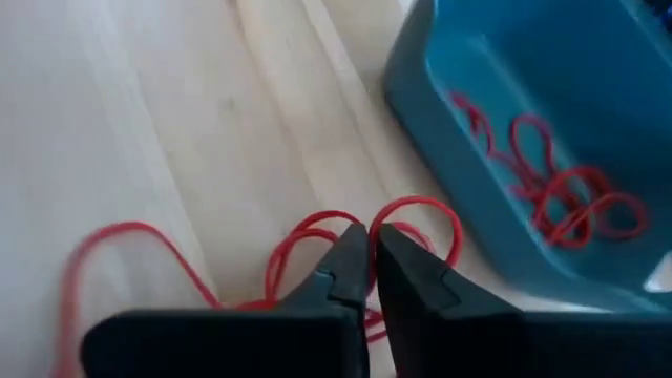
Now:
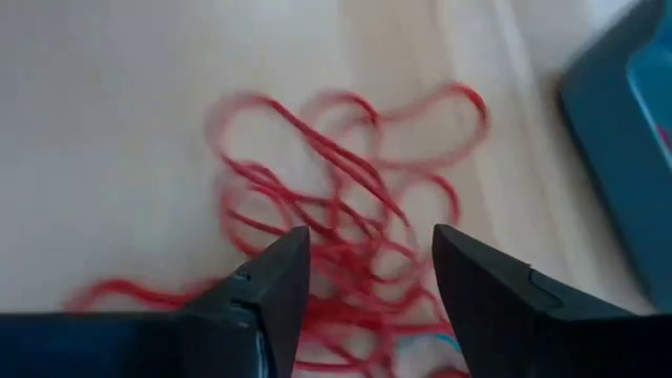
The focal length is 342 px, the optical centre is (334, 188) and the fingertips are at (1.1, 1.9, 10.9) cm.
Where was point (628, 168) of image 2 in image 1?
[454, 159]
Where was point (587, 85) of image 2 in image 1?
[402, 82]
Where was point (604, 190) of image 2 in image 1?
[443, 183]
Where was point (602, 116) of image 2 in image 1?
[421, 111]
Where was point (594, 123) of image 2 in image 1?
[418, 119]
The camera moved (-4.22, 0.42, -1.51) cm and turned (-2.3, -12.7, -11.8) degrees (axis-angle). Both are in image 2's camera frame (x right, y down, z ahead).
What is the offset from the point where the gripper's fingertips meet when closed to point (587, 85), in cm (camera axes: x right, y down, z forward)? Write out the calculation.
Same point in image 1: (402, 82)
Lens distortion: small
Corrected for the turn = (402, 82) rotated by (2.3, 12.7, 11.8) degrees = (511, 84)
Shift in x = 511 - 587 = -76 px
Pixels from centre = 511 - 334 = 177 px
Depth = (focal length * move right - pixels from centre * move ahead) / shift = (342 * (-4.22) - 177 * (-1.51)) / (-76) = (-1443.24 - (-267.27)) / (-76) = -1175.97 / (-76) = 15.5 cm
Right of the camera: about 11.7 cm
Down from the camera: about -4.7 cm
From the fingertips = (right, down, depth) - fingertips = (11.7, -4.7, 15.5) - (1.1, 1.9, 10.9) = (10.6, -6.6, 4.6) cm
Between the fingers? no
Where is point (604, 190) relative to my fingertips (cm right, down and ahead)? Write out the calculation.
Same point in image 1: (443, 183)
Lens distortion: small
Corrected for the turn = (443, 183) rotated by (2.3, 12.7, 11.8) degrees = (534, 201)
Shift in x = 534 - 604 = -70 px
Pixels from centre = 534 - 334 = 200 px
Depth = (focal length * move right - pixels from centre * move ahead) / shift = (342 * (-4.22) - 200 * (-1.51)) / (-70) = (-1443.24 - (-302)) / (-70) = -1141.24 / (-70) = 16.3 cm
Right of the camera = (x - centre x) * depth / focal length = (604 - 334) * 16.3 / 342 = 12.9 cm
Down from the camera = (y - centre y) * depth / focal length = (190 - 188) * 16.3 / 342 = 0.1 cm
From the fingertips = (right, down, depth) - fingertips = (12.9, 0.1, 16.3) - (1.1, 1.9, 10.9) = (11.8, -1.8, 5.4) cm
Between the fingers? no
